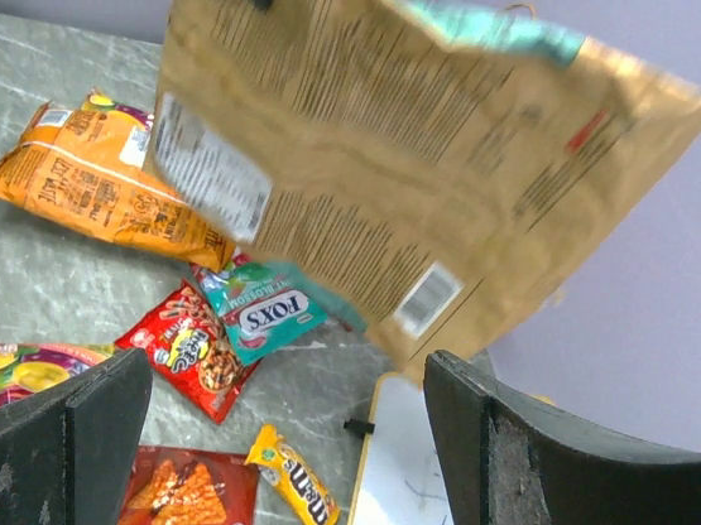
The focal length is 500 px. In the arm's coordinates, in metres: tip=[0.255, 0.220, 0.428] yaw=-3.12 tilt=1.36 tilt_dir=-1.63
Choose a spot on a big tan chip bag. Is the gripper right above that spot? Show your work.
Big tan chip bag: at (430, 160)
Going straight down, the gripper lands at: (152, 483)
Error right in the image: about 0.075 m
Error up in the image: about 0.116 m
Image right, in the arm's axes = (cos(yaw), sin(yaw)) = (cos(-3.12), sin(-3.12)) = (-1.000, -0.022)
Image up, in the arm's axes = (-sin(yaw), cos(yaw)) = (0.022, -1.000)
Move = error right * image right + error up * image up = 0.075 * (-1.000, -0.022) + 0.116 * (0.022, -1.000) = (-0.072, -0.118) m
Target = tip + move = (0.255, 0.220) + (-0.072, -0.118) = (0.183, 0.102) m
Distance to move = sqrt((-0.072)^2 + (-0.118)^2) = 0.138 m
Lined up (within 0.02 m)? 0.138 >= 0.02, so no
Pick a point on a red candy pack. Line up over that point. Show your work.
Red candy pack: at (183, 337)
Going straight down, the gripper lands at: (152, 483)
Error right in the image: about 0.012 m
Error up in the image: about 0.155 m
Image right, in the arm's axes = (cos(yaw), sin(yaw)) = (cos(-3.12), sin(-3.12)) = (-1.000, -0.022)
Image up, in the arm's axes = (-sin(yaw), cos(yaw)) = (0.022, -1.000)
Move = error right * image right + error up * image up = 0.012 * (-1.000, -0.022) + 0.155 * (0.022, -1.000) = (-0.009, -0.155) m
Target = tip + move = (0.255, 0.220) + (-0.009, -0.155) = (0.246, 0.065) m
Distance to move = sqrt((-0.009)^2 + (-0.155)^2) = 0.155 m
Lined up before the move (within 0.02 m)? 0.155 >= 0.02, so no
